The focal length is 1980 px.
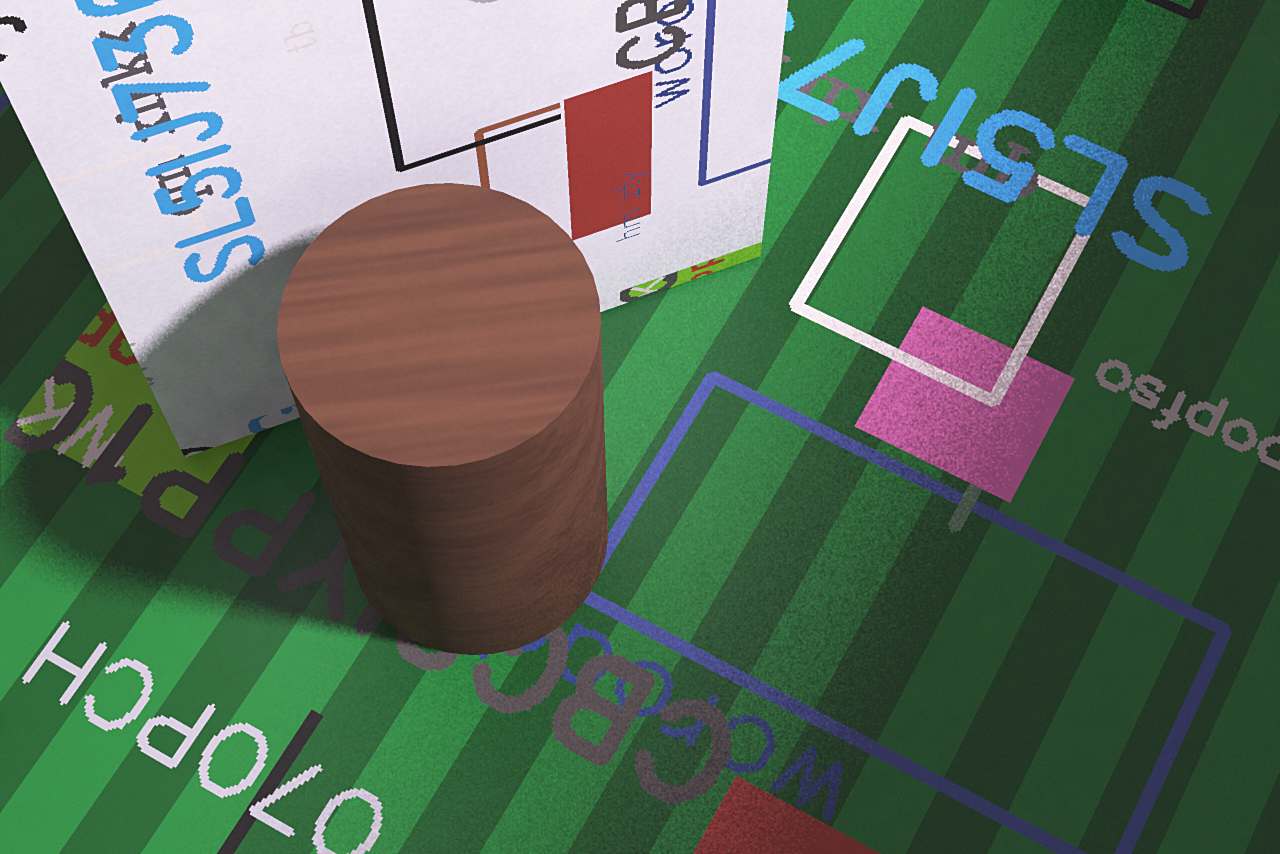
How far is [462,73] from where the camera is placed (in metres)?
0.248

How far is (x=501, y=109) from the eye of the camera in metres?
0.258

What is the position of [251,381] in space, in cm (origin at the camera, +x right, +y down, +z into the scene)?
(-5.7, -0.7, 29.3)

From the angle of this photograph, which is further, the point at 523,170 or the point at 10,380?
the point at 10,380

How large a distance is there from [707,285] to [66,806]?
0.413 feet

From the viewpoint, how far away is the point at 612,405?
0.310 metres

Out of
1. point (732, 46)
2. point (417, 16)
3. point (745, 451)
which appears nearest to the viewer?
point (417, 16)

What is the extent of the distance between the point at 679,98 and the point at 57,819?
0.440 feet

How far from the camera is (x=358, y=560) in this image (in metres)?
0.277

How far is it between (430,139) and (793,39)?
10.3 centimetres

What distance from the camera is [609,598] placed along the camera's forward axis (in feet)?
0.972

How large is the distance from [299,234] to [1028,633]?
121 millimetres

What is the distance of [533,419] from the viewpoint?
0.235 meters

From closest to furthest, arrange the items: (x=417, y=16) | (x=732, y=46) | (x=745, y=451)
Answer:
(x=417, y=16) < (x=732, y=46) < (x=745, y=451)

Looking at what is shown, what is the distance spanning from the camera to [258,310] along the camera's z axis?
10.91 inches

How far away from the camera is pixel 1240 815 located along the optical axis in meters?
0.282

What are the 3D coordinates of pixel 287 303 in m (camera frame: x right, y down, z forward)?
(-0.043, -0.015, 0.242)

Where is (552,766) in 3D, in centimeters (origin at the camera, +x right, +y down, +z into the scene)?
(-1.3, 4.9, 28.5)

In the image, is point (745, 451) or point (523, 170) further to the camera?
point (745, 451)

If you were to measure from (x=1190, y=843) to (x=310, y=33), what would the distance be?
0.538 feet

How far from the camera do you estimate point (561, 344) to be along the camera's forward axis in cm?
23.9

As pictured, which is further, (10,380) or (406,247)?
(10,380)
